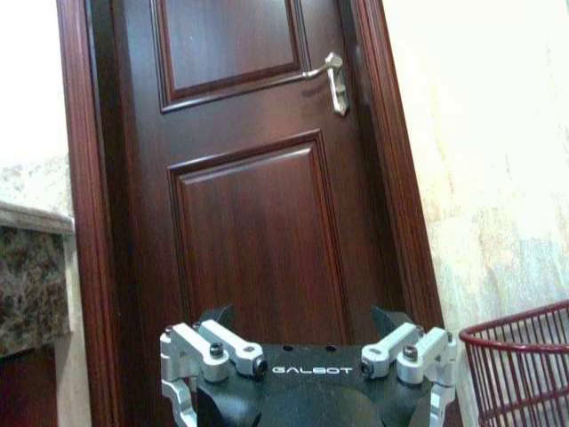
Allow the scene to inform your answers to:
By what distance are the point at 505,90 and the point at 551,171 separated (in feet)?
0.628

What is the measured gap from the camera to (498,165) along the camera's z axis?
731 millimetres

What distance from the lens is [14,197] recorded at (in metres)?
0.701

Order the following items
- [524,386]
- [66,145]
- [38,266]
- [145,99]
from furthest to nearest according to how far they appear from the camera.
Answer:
1. [145,99]
2. [66,145]
3. [524,386]
4. [38,266]

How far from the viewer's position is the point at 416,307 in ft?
2.238

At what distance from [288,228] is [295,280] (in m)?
0.111

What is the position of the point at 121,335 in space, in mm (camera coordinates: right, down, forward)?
(-404, 213, 697)

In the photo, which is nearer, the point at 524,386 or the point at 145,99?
the point at 524,386

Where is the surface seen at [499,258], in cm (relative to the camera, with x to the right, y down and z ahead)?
(51.9, 7.3, 70.8)

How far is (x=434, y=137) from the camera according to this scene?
73.8 centimetres

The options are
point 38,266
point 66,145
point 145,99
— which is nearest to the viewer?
point 38,266

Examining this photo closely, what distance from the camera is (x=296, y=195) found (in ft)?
2.707

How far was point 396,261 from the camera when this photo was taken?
71.9cm

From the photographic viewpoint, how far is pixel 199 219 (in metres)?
0.818

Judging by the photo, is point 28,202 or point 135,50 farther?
point 135,50

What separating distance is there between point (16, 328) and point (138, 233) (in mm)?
310

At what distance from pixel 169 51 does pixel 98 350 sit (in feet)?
2.113

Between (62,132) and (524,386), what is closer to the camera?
(524,386)

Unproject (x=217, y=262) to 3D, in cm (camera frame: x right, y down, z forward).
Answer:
(-19.8, 9.3, 80.7)

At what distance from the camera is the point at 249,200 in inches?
32.44

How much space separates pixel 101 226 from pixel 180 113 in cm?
31.6

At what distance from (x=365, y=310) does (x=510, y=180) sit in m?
0.443

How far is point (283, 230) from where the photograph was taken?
2.676 feet
